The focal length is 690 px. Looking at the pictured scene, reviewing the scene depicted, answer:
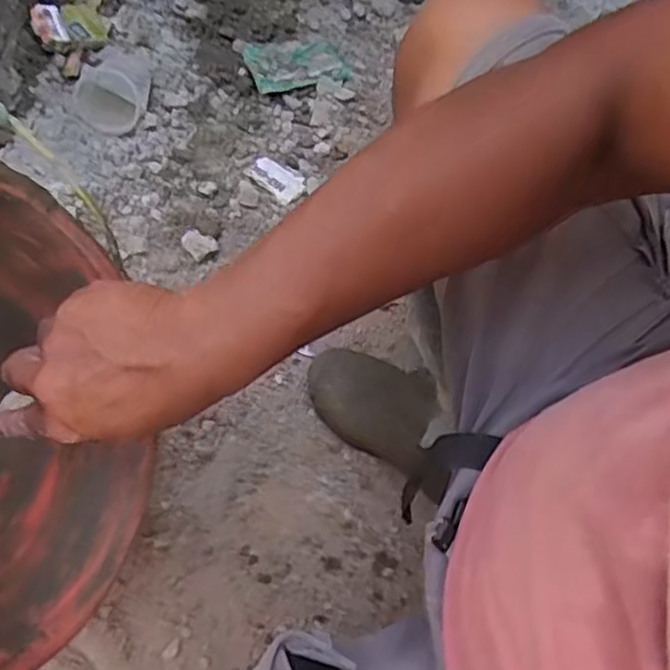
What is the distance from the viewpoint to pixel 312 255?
34.2 cm

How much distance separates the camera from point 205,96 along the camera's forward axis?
104.8 centimetres

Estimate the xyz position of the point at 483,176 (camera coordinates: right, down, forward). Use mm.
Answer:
(70, -74, 323)

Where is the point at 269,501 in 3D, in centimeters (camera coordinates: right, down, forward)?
(-7.0, 17.8, 73.7)

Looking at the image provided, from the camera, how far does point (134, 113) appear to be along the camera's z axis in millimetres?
1002

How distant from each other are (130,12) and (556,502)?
1.127m

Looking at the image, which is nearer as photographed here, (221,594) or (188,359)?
(188,359)

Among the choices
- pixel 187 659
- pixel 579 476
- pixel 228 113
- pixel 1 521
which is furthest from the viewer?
pixel 228 113

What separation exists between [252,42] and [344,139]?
0.249 metres

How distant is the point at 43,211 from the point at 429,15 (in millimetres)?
292

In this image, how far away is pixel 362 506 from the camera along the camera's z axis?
736 mm

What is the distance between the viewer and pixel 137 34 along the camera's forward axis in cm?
112.1

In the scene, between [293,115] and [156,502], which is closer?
[156,502]

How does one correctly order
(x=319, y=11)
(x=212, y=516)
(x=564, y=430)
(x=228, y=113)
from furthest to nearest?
(x=319, y=11) > (x=228, y=113) > (x=212, y=516) > (x=564, y=430)

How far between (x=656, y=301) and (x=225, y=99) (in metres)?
0.779

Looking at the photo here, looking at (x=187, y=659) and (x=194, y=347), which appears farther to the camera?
(x=187, y=659)

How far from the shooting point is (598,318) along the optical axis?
1.546ft

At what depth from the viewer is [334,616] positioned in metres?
0.684

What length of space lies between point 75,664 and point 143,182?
0.608 m

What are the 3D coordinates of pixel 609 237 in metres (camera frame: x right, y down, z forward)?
(0.184, -0.065, 0.459)

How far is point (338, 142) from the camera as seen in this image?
101.9 cm

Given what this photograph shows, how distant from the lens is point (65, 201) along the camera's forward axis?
914mm

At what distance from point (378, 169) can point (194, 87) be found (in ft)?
2.694
